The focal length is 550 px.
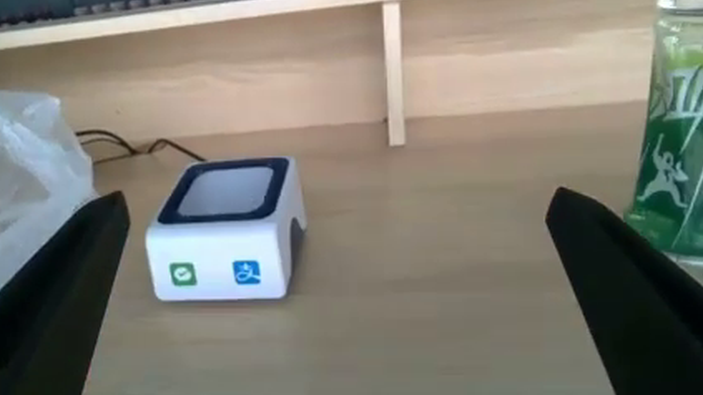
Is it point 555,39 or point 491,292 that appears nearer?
point 491,292

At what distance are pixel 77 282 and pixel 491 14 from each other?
641mm

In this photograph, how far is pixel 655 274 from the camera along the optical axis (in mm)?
96

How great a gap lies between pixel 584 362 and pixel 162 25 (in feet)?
1.699

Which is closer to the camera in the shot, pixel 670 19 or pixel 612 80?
pixel 670 19

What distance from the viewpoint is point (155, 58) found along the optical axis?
0.703m

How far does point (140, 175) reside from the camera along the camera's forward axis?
24.61 inches

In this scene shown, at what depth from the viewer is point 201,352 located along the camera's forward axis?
0.325m

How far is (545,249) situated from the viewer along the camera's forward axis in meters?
0.407

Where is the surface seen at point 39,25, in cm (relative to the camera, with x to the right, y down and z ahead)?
(-36.1, -19.9, 60.6)

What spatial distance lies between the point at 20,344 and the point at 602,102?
736 millimetres

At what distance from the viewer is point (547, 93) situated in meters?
0.702

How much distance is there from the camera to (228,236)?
1.147ft

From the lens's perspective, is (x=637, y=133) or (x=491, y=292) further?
(x=637, y=133)

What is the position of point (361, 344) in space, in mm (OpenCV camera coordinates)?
(6, 89, 324)

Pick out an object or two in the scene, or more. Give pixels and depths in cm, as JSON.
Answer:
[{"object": "white barcode scanner", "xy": [225, 229], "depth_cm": 35.2}]

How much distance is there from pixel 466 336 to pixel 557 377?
55 millimetres

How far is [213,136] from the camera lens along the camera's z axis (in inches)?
29.01
